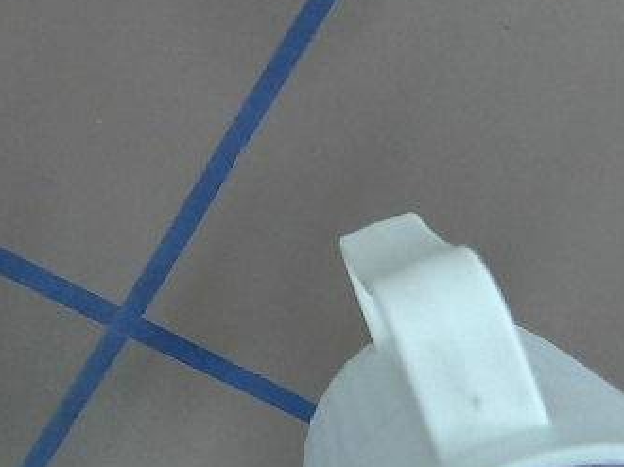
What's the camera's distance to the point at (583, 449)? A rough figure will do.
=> 14 centimeters
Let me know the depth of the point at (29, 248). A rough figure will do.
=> 34 centimeters
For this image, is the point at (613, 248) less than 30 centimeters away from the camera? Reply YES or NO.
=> NO
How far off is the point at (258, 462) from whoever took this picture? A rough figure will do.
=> 40 centimeters
